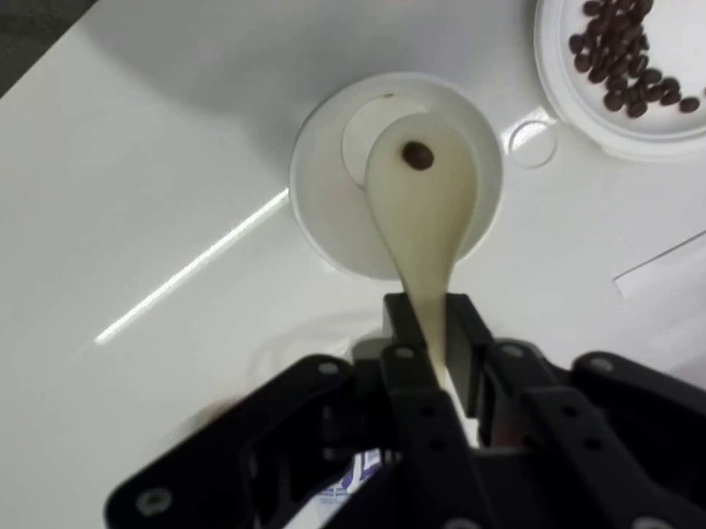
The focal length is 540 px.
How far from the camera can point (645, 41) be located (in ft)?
0.983

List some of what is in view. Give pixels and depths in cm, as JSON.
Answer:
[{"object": "white spoon", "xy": [423, 195], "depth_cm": 17.2}]

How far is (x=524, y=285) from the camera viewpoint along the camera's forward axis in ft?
1.174

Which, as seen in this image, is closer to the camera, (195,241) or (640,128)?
(640,128)

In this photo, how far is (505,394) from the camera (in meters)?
0.114

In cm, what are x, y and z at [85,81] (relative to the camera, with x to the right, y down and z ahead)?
(-16.2, -11.1, 32.2)

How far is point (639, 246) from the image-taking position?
13.50 inches

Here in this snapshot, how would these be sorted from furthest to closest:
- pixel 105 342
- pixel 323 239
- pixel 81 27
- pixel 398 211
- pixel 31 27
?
pixel 31 27
pixel 105 342
pixel 81 27
pixel 323 239
pixel 398 211

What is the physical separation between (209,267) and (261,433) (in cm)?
28.0

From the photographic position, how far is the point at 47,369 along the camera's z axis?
0.403 meters

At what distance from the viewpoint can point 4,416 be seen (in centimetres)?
42.3

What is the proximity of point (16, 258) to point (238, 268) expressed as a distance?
0.517ft

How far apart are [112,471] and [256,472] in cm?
41.4

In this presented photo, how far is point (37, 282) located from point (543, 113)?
0.353m

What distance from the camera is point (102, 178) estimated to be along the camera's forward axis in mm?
344

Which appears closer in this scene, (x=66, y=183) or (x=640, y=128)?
(x=640, y=128)

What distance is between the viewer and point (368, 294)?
0.366 metres

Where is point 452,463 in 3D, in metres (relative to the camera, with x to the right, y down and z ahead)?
(0.015, 0.031, 0.084)
